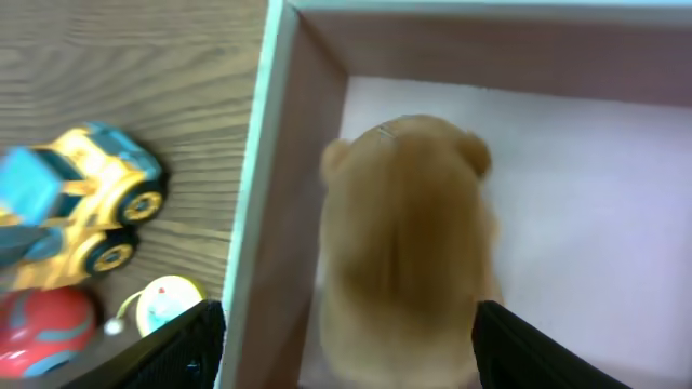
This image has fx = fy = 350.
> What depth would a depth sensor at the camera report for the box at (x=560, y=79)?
15.5 centimetres
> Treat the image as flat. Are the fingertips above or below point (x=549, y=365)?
above
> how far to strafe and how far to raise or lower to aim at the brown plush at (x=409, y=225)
2.2 centimetres right, 1.2 centimetres up
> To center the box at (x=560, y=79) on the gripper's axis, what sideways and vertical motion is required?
9.6 centimetres right, 5.3 centimetres up
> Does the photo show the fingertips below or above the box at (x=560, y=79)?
below
